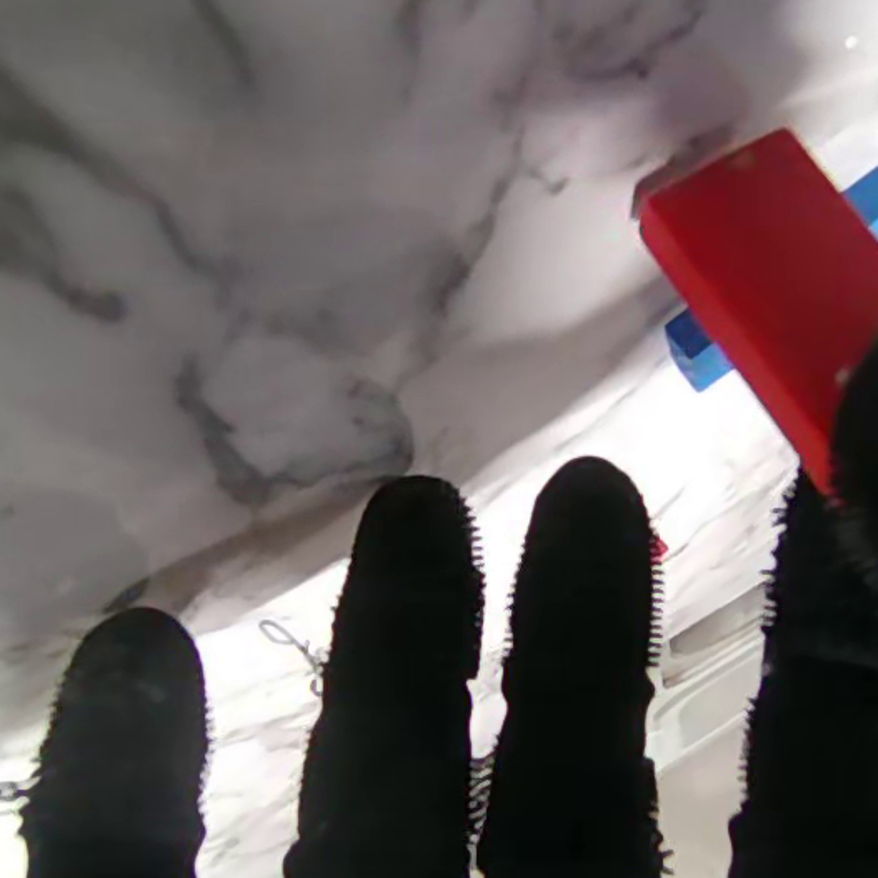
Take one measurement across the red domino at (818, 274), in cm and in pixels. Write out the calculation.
True span: about 2.3 cm
Edge pixels: (718, 347), (876, 233)
Span in pixels = sqrt((876 - 718)^2 + (347 - 233)^2) = 195 px
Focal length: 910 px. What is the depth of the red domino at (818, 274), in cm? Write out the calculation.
Depth = focal length * true span / span in pixels = 910 * 2.3 / 195 = 10.7 cm
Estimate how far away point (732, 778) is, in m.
0.643
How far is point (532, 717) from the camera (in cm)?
11.9
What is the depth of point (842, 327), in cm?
10.6
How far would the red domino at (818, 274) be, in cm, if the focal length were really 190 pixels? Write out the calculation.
Depth = focal length * true span / span in pixels = 190 * 2.3 / 195 = 2.2 cm
